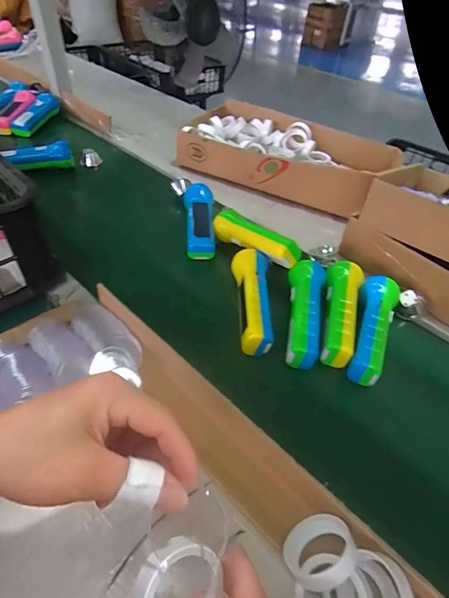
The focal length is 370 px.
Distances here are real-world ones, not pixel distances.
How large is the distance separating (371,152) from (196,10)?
65.7 centimetres

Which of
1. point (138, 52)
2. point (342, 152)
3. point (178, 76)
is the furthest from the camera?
point (138, 52)

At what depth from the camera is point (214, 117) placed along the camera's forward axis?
0.807 meters

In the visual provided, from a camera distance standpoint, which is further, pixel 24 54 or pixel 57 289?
pixel 24 54

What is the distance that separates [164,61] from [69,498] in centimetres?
223.2

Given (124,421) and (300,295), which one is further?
(300,295)

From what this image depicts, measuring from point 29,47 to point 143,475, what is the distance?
4.951 feet

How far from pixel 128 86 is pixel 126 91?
21 mm

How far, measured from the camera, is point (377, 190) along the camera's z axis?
0.519 metres

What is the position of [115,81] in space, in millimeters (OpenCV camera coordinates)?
(-332, -666, 1123)

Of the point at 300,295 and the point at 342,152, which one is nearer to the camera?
the point at 300,295

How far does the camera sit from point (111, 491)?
189mm

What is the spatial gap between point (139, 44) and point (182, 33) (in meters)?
1.017

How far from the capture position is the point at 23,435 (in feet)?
0.596

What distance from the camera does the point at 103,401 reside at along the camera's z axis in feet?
0.631

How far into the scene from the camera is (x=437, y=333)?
51.0 centimetres

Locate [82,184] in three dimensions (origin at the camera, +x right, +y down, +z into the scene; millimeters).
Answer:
(-298, -241, 771)

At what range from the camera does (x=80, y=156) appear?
0.767 metres

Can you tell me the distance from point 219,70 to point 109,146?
3.615 ft

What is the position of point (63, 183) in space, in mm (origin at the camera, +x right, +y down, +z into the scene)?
(-331, -239, 757)

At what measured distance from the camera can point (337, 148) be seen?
2.620 ft

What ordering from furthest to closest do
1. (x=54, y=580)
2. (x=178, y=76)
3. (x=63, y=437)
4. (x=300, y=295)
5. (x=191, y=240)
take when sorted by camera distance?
(x=178, y=76)
(x=191, y=240)
(x=300, y=295)
(x=54, y=580)
(x=63, y=437)

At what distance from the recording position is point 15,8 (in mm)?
1682
